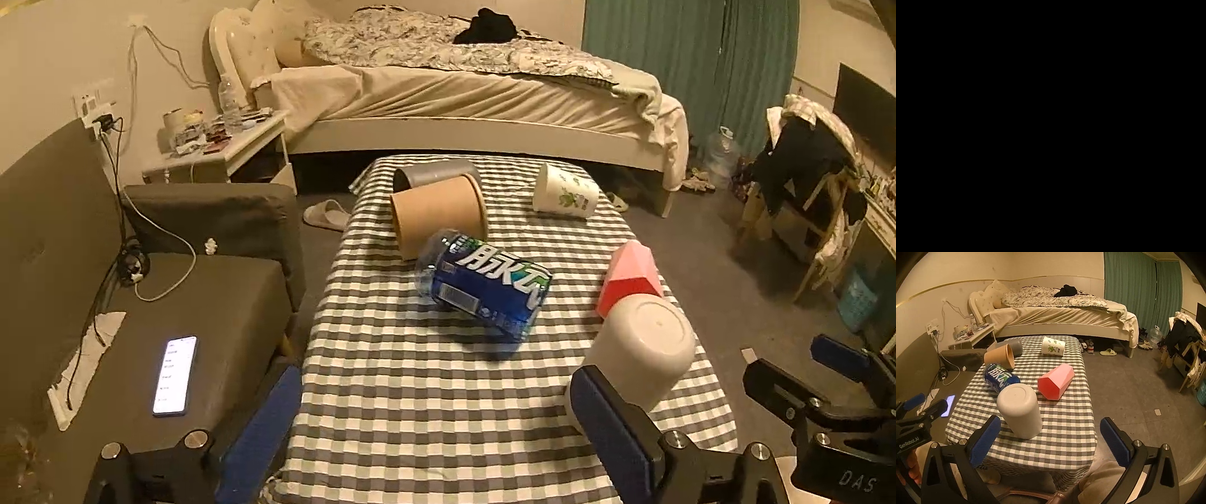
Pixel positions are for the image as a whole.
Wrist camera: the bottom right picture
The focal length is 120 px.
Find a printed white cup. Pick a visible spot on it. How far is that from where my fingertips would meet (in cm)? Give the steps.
Where the fingertips would meet: at (1051, 415), depth ≈ 12.9 cm
Printed white cup: at (1053, 347), depth ≈ 40.5 cm
Forward = object depth - fingertip depth = 40.5 - 12.9 = 27.6 cm
Right of the fingertips ≈ 0.8 cm
Down from the fingertips ≈ -15.9 cm
Distance = sqrt(forward^2 + right^2 + down^2) = sqrt(27.6^2 + 0.8^2 + (-15.9)^2) = 31.9 cm
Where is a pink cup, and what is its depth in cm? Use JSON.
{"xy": [1056, 381], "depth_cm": 25.6}
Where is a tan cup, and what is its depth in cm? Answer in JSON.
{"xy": [1000, 357], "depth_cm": 33.8}
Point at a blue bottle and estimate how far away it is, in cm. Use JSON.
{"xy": [1000, 378], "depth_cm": 26.5}
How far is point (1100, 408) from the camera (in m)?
0.83
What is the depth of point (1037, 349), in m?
0.49
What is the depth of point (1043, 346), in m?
0.41
